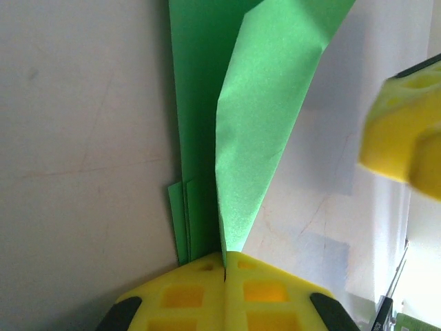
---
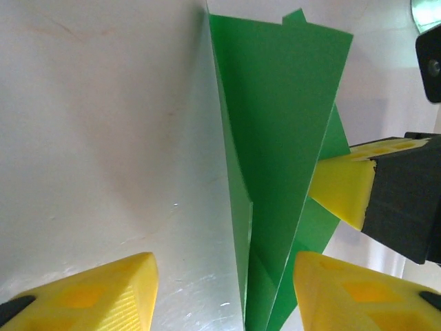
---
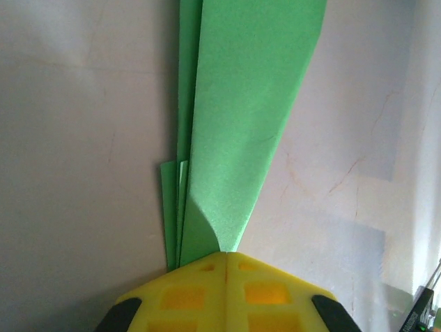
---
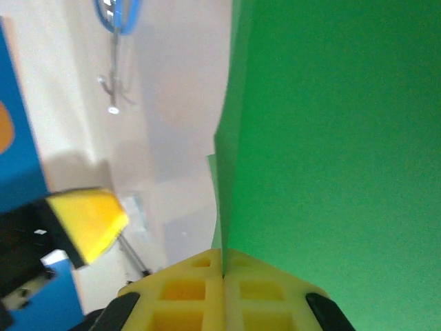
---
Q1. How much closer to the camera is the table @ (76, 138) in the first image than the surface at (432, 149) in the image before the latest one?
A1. 22 cm

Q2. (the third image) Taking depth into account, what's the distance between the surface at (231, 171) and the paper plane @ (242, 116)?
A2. 2 cm

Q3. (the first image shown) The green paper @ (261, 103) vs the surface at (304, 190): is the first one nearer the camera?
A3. yes

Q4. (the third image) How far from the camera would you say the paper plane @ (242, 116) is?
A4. 9 cm

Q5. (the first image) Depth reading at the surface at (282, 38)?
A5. 10 cm

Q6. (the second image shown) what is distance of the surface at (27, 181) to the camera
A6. 9 cm

